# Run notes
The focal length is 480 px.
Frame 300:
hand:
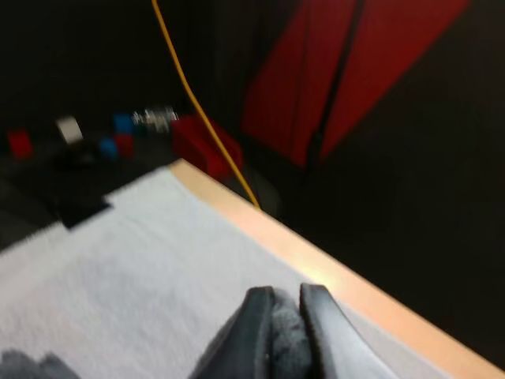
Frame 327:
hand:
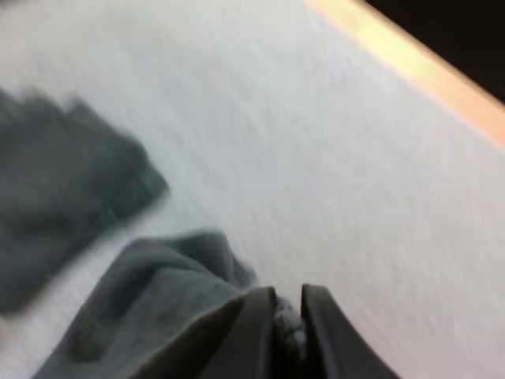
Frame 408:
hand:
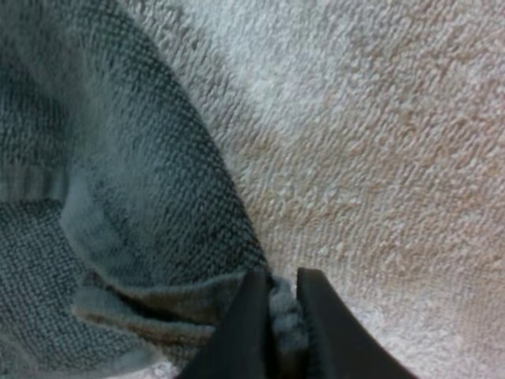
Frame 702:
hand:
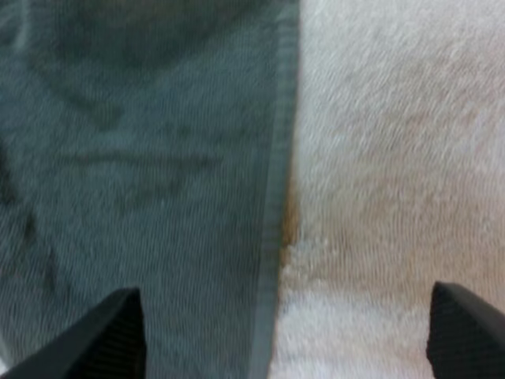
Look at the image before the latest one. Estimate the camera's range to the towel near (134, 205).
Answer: about 5.9 inches
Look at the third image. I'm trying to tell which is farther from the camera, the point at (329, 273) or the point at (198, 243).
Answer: the point at (329, 273)
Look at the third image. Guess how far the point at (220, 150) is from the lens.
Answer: about 7.0 inches
